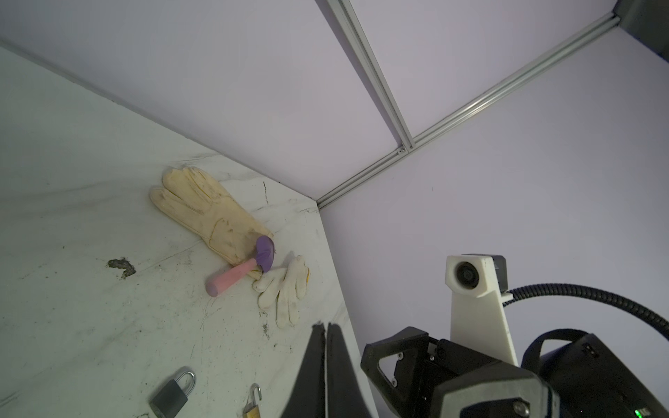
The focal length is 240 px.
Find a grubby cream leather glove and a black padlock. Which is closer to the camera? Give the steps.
Grubby cream leather glove: pixel (193, 199), depth ~ 43.4 cm
Black padlock: pixel (168, 402), depth ~ 27.7 cm
Comparison: 27.7 < 43.4
Closer to the camera: black padlock
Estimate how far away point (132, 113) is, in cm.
42.1
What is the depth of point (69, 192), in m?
0.298
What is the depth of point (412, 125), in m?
0.723
